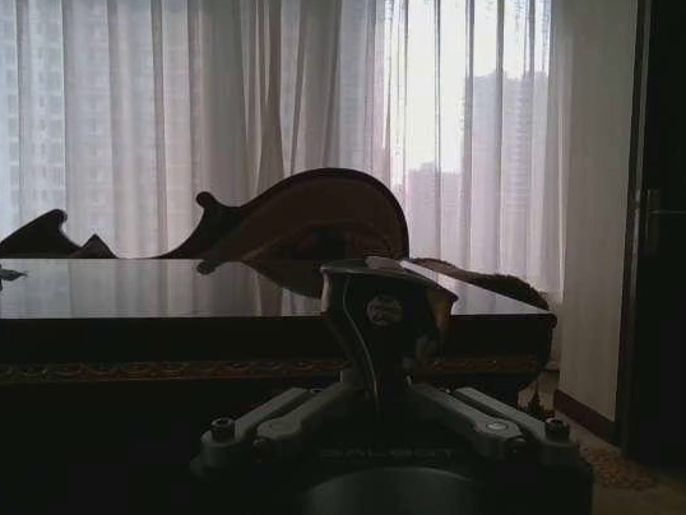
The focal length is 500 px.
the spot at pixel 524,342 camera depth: 0.362 m
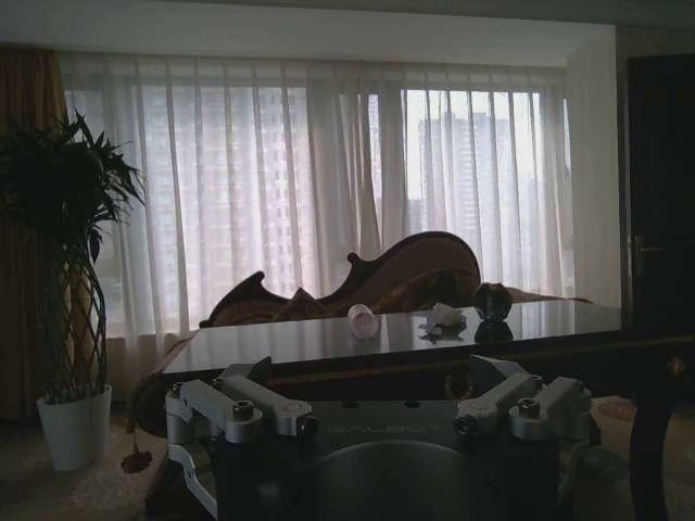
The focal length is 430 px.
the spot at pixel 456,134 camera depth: 3.294 m
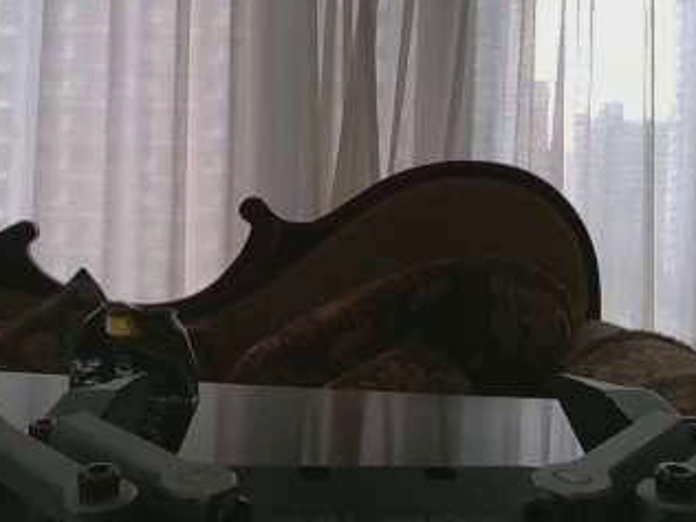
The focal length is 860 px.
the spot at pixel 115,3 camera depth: 2.569 m
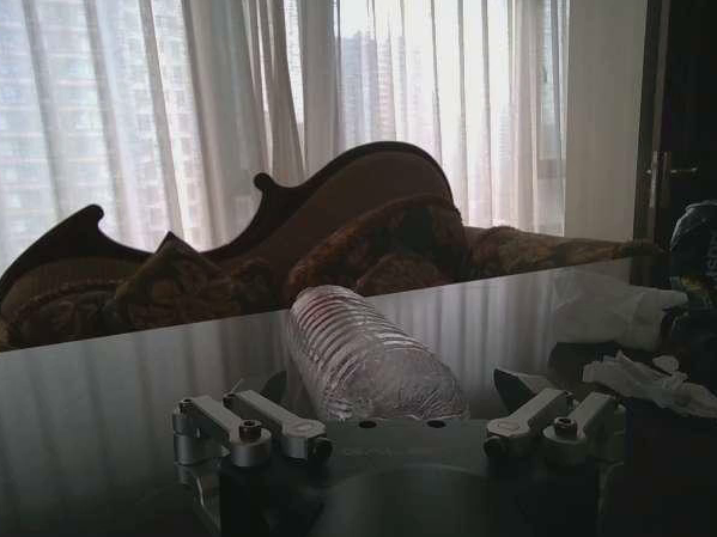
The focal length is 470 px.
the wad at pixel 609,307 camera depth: 0.353 m
